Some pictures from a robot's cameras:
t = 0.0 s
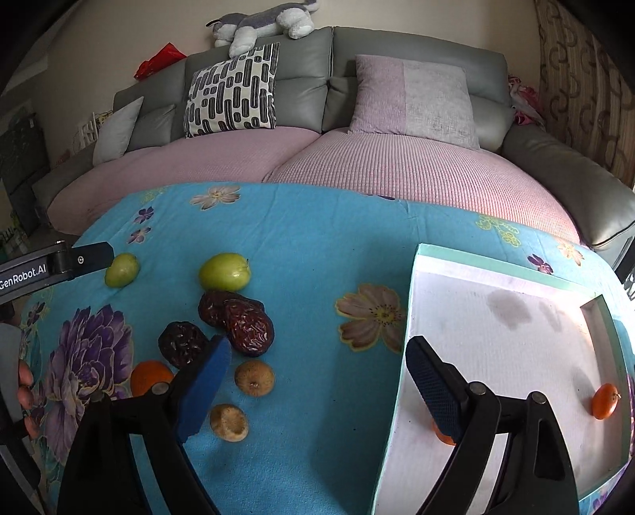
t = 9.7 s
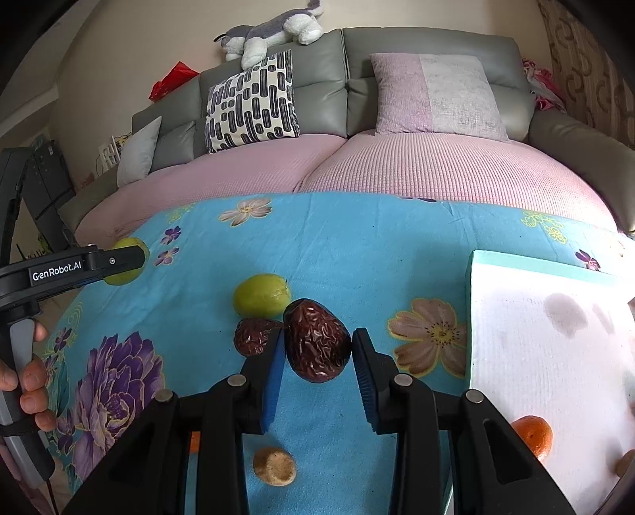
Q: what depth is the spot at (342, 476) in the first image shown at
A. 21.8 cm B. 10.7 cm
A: B. 10.7 cm
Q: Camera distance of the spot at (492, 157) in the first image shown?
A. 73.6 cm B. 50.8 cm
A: B. 50.8 cm
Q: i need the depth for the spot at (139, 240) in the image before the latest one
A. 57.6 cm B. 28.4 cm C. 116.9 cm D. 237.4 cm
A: B. 28.4 cm
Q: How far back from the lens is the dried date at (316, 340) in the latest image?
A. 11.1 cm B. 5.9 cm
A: A. 11.1 cm
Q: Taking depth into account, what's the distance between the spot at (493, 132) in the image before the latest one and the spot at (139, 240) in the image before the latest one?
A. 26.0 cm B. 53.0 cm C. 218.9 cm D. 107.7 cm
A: D. 107.7 cm
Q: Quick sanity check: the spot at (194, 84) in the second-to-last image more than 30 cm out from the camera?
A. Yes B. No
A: A. Yes
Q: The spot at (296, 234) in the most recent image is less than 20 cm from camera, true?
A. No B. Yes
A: A. No
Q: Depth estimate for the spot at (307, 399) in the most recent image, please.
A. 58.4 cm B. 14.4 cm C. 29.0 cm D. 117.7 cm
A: B. 14.4 cm
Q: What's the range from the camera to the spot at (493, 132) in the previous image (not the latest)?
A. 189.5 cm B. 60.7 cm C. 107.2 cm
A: B. 60.7 cm
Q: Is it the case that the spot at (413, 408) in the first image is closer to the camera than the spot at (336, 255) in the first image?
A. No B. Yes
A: B. Yes
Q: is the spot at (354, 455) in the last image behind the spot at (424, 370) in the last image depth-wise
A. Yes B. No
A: B. No
